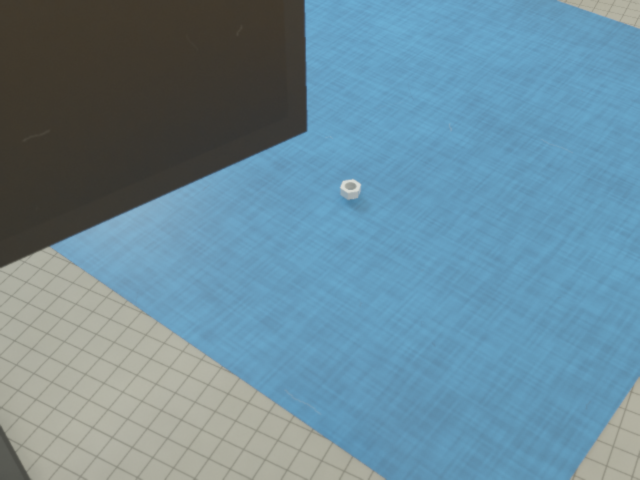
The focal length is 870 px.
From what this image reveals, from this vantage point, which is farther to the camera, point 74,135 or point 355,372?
point 355,372

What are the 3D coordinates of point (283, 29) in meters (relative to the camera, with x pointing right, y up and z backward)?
(-0.012, 0.072, -0.295)

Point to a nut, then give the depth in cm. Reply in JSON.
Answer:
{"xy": [352, 192], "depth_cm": 45.1}

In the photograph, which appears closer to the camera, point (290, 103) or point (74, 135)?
point (74, 135)

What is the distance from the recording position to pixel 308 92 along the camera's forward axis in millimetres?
525

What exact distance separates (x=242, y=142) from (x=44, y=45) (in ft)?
0.289

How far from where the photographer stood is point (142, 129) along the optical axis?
28.3 cm

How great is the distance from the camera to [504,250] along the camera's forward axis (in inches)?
16.79

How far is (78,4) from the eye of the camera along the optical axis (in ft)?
0.800

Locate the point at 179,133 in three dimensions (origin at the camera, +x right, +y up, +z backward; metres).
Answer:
(-0.048, 0.036, -0.293)

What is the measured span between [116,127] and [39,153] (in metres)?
0.026

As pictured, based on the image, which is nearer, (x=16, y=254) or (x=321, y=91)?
(x=16, y=254)

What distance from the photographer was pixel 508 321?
39.4 cm

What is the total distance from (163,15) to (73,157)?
0.053 metres

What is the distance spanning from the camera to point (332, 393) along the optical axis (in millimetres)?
366

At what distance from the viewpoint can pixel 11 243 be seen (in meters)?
0.278

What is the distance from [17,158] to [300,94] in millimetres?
106

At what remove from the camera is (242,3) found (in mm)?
278
